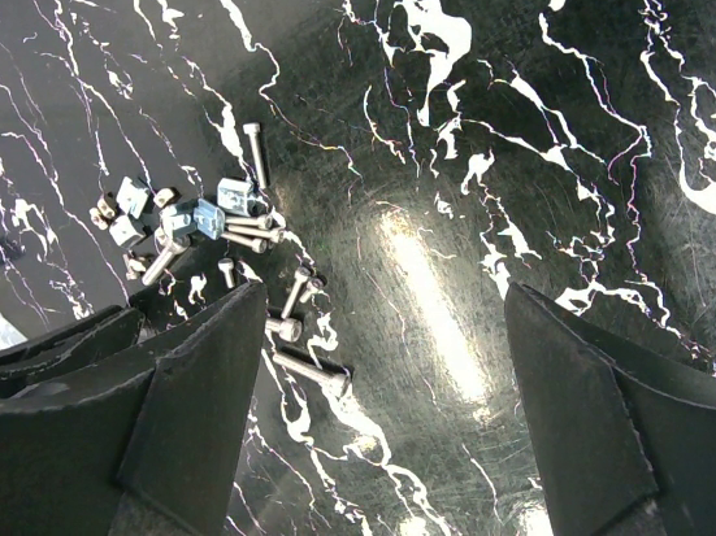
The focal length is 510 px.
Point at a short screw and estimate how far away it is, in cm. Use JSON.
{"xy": [334, 380], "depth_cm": 28.9}
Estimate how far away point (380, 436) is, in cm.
29.8
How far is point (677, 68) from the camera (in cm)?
19.9
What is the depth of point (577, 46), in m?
0.209
